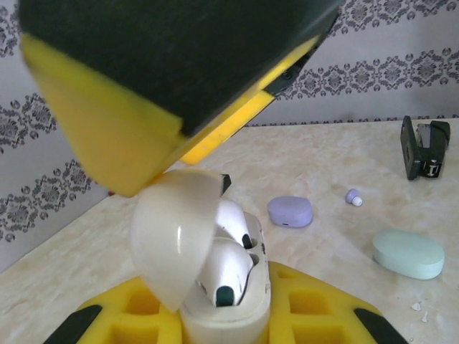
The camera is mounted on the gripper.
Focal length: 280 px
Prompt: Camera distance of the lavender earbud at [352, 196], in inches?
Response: 14.7 in.

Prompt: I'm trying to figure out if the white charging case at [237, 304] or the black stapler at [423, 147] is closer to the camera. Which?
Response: The white charging case.

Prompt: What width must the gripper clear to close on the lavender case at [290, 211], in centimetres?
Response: 5.8 cm.

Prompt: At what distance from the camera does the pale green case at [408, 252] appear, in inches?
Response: 10.3 in.

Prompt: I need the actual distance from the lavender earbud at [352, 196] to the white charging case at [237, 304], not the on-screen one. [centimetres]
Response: 35.8 cm.

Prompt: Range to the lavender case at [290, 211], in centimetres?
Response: 36.1 cm.

